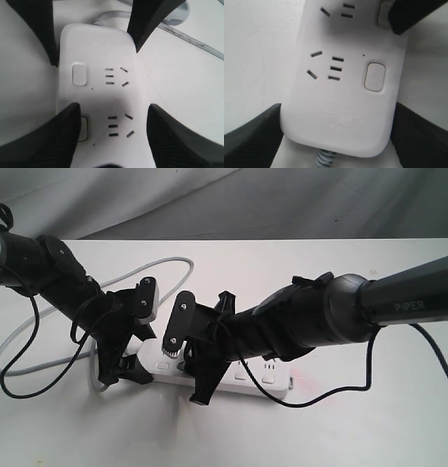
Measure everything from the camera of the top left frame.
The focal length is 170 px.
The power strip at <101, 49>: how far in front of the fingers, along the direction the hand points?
5.5cm
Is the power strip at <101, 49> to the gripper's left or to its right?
Left
